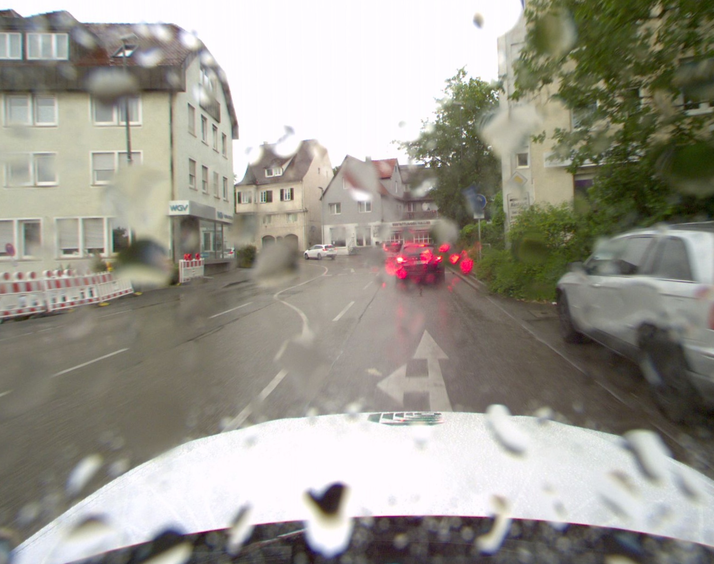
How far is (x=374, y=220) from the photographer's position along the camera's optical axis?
5130 centimetres

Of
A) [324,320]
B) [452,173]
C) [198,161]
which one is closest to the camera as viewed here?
[324,320]

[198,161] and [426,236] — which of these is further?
[426,236]

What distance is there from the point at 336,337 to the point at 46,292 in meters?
10.5

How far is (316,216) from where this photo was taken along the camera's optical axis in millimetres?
58600

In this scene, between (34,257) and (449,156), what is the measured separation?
2772cm

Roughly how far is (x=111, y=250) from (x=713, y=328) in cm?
2376

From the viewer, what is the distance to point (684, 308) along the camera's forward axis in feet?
10.2

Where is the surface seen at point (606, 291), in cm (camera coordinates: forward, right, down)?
(490, 283, 11)

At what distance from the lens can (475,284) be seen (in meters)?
14.3

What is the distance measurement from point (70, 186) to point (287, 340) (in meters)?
19.4

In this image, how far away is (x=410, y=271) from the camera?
15.1 m

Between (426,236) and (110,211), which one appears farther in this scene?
(426,236)

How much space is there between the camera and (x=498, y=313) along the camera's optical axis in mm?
9201

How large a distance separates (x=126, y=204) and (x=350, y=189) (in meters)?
32.8

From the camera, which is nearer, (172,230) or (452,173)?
(172,230)

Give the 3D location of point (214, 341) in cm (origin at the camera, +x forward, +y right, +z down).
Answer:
(794, -234, 95)

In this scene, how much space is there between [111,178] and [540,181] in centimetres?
2334

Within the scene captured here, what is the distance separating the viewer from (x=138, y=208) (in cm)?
2186

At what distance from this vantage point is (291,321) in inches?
372

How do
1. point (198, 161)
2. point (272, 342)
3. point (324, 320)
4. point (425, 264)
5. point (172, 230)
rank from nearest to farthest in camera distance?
point (272, 342) < point (324, 320) < point (425, 264) < point (172, 230) < point (198, 161)

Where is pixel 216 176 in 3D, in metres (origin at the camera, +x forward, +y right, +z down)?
(27.90, -8.39, -6.34)

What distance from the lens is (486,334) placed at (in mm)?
7376
